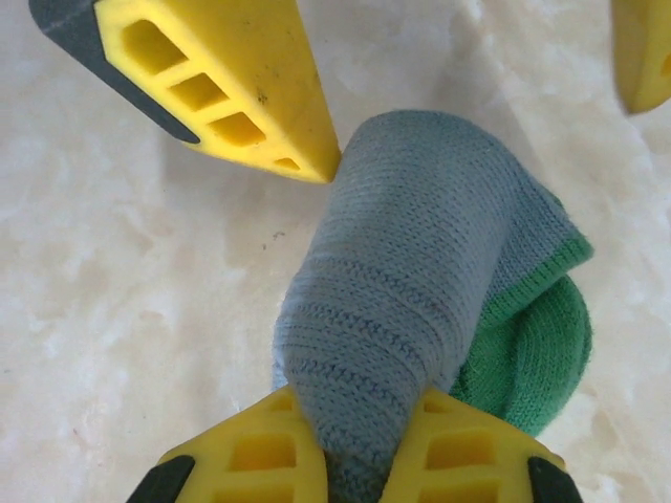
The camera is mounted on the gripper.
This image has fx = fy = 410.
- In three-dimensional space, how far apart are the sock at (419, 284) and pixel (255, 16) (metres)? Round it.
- 0.06 m
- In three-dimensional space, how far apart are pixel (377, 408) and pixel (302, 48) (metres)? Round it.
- 0.09 m
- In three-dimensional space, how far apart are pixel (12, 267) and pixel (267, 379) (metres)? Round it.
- 0.09 m
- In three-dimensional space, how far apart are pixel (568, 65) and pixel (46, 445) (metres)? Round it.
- 0.22 m
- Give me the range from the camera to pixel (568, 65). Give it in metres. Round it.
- 0.17 m
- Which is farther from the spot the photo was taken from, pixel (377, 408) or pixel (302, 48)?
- pixel (302, 48)
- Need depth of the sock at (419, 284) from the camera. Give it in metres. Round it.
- 0.08 m
